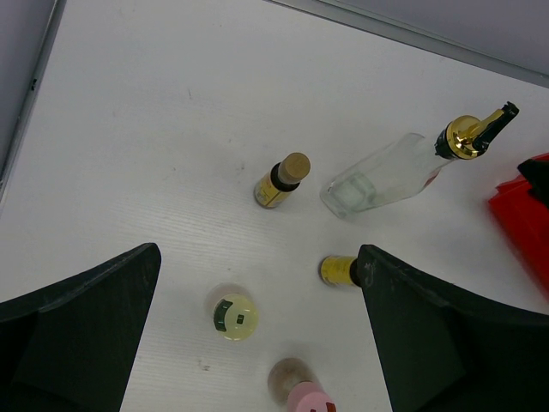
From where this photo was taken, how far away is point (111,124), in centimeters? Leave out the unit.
45.7
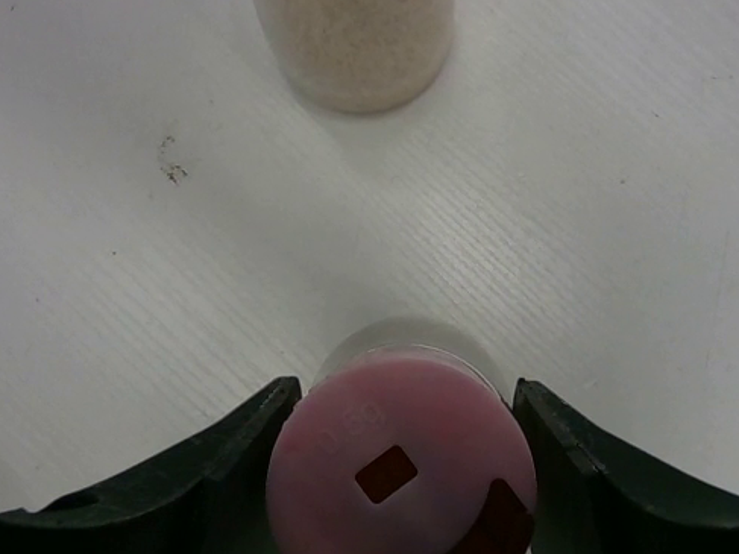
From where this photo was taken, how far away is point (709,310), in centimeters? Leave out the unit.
19.6
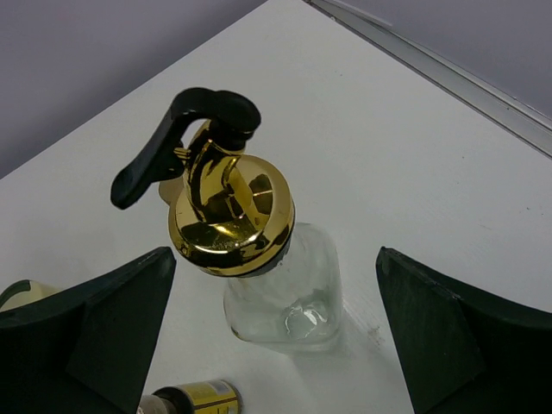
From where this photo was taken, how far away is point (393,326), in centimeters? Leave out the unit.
12.5
